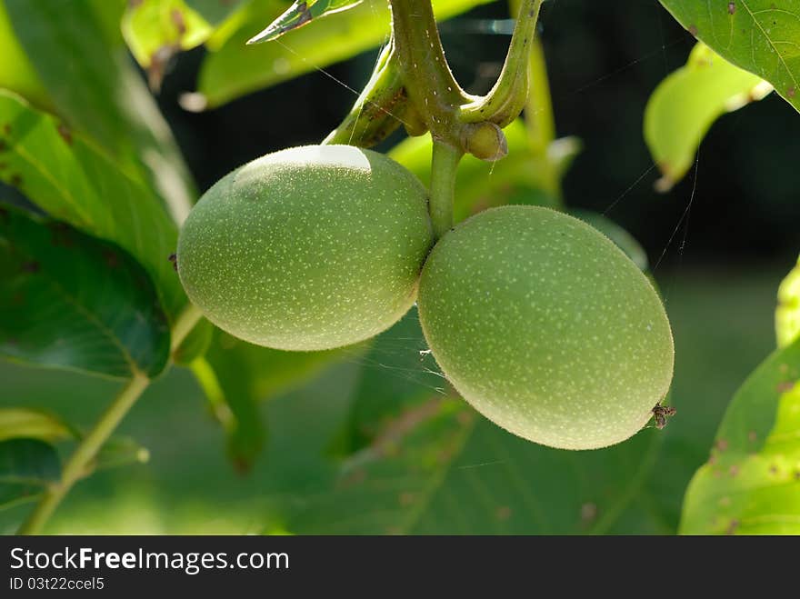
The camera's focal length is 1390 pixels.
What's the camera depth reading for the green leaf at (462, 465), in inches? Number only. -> 13.0
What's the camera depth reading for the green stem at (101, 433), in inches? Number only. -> 11.1
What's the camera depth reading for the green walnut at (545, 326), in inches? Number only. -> 9.3
